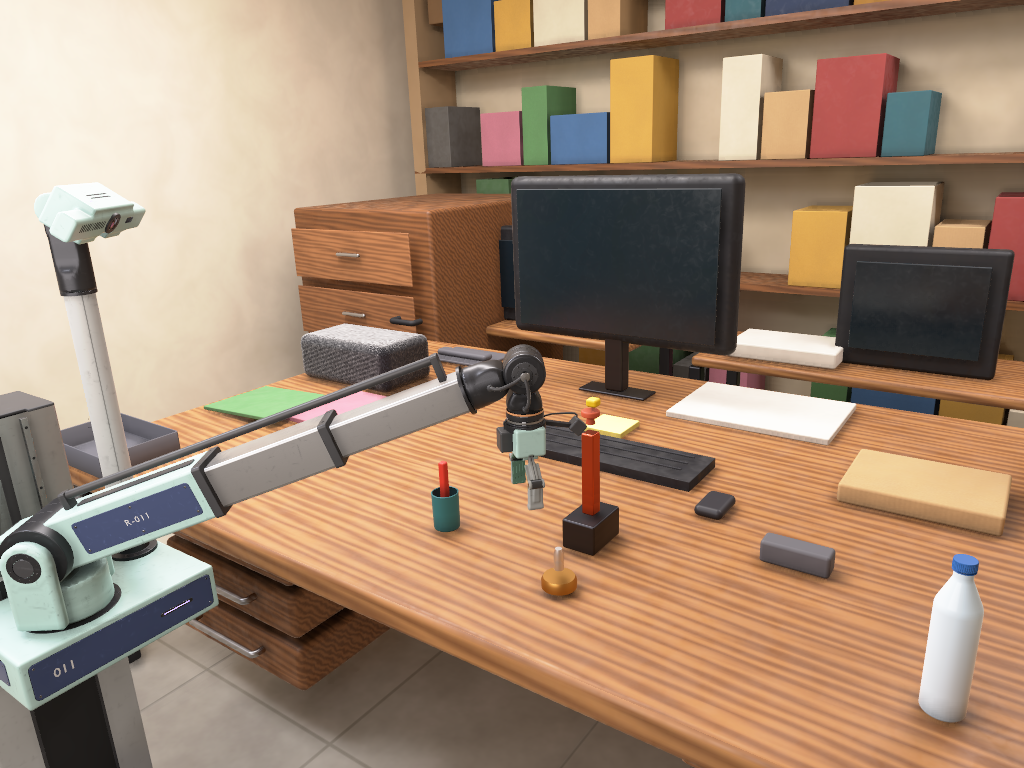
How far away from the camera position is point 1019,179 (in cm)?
347.8

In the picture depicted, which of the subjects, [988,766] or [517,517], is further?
[517,517]

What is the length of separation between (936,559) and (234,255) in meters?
3.935

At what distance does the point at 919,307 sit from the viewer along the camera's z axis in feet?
9.840

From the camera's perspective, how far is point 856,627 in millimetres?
1343

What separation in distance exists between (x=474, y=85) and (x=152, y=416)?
2.957 meters

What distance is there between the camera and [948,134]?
3.591m

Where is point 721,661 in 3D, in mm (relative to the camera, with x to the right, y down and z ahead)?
(356, 471, 1269)

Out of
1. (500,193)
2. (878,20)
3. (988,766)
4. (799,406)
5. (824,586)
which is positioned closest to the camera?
(988,766)

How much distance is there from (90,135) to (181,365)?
1256 mm

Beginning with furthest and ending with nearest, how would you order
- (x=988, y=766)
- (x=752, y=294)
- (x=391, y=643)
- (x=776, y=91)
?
(x=752, y=294) > (x=776, y=91) > (x=391, y=643) > (x=988, y=766)

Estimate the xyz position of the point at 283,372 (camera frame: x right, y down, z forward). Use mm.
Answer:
(-1463, -74, 4781)

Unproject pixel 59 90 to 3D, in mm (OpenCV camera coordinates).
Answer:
(-2117, -1373, 3494)

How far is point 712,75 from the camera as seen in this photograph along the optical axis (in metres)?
4.150

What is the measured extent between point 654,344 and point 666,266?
271mm

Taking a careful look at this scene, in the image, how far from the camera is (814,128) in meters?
3.613

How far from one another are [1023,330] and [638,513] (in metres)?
2.907

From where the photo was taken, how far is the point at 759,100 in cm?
372.5

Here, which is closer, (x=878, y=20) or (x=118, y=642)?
(x=118, y=642)

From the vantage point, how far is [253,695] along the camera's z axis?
92.78 inches

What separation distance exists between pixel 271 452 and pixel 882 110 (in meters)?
3.379

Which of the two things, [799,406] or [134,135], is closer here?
[799,406]

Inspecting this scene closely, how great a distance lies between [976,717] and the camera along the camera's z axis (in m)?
1.126
